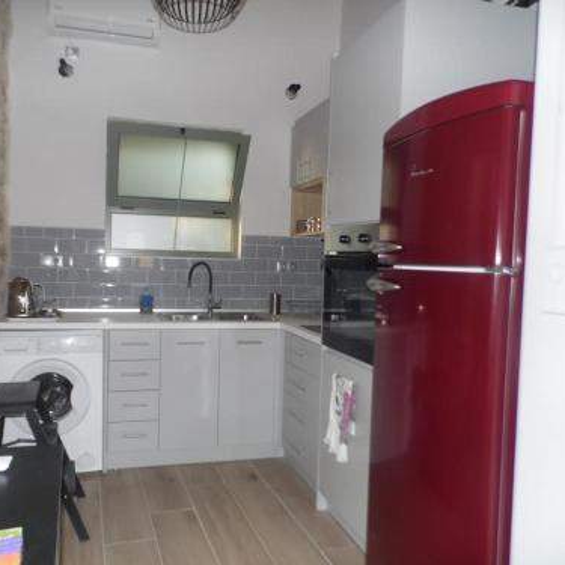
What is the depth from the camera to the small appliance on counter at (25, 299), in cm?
312.1
